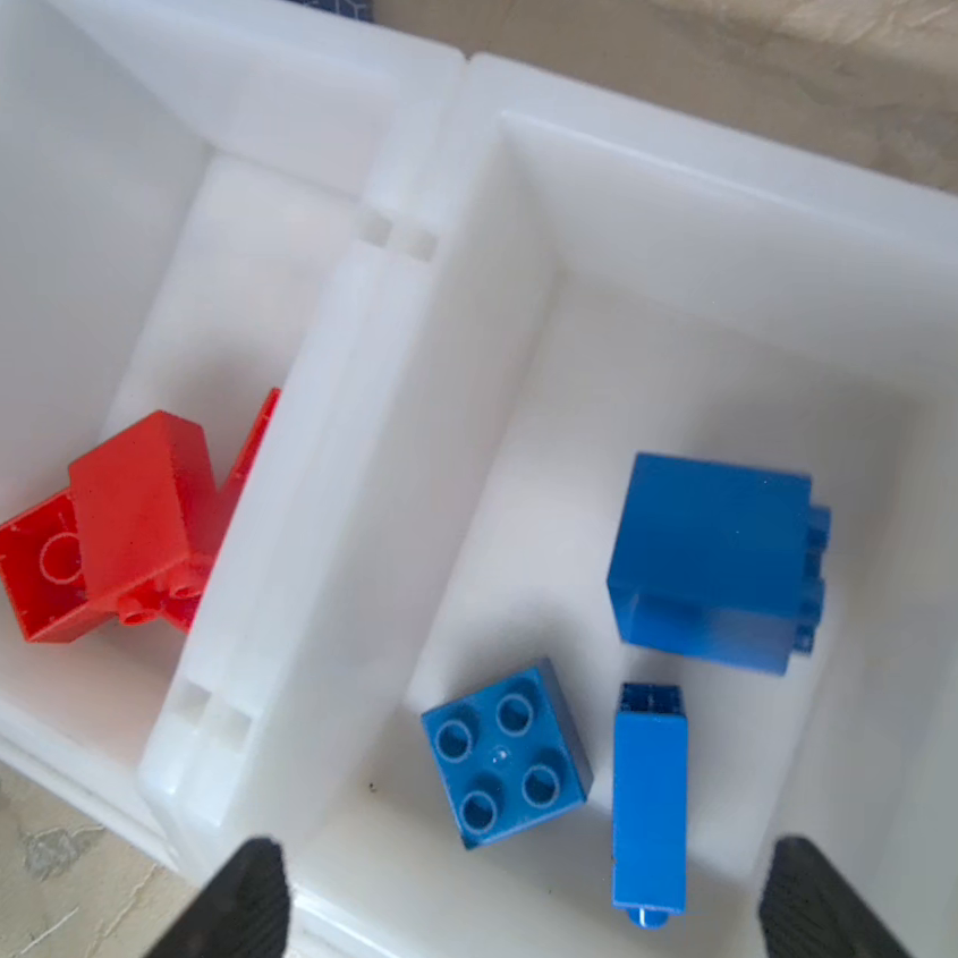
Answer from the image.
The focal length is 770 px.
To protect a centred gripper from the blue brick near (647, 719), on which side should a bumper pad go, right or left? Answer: Right
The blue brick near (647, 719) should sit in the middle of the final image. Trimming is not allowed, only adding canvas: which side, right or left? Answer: Right
